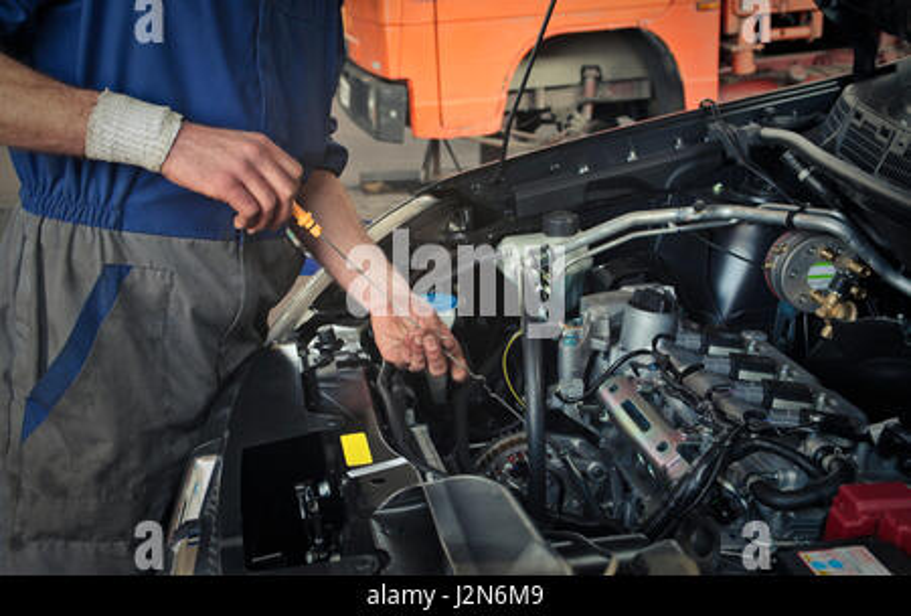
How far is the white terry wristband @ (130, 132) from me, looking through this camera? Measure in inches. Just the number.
51.8
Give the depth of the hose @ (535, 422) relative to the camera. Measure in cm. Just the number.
146.1
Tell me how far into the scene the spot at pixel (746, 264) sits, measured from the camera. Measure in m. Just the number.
1.857
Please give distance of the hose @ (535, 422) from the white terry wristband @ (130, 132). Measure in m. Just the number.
0.582
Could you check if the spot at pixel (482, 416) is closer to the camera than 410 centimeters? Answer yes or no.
Yes
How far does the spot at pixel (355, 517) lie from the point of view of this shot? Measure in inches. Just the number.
54.0
